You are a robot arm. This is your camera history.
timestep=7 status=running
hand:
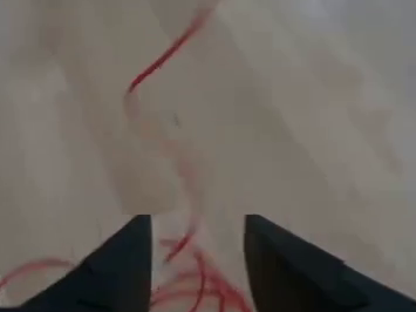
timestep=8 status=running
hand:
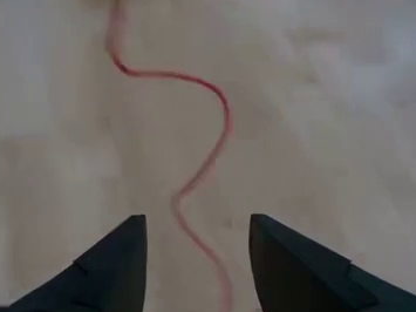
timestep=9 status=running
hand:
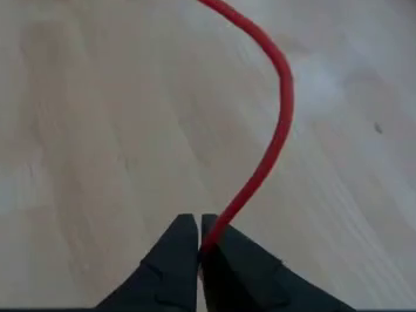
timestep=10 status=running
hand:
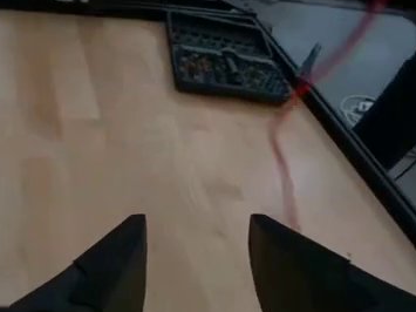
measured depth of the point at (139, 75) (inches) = 19.5
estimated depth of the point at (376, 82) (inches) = 104.2
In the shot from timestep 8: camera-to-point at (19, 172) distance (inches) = 10.4
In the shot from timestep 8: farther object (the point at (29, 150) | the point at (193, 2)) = point at (193, 2)
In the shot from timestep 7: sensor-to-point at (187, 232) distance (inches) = 9.5
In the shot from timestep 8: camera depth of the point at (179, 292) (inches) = 9.1
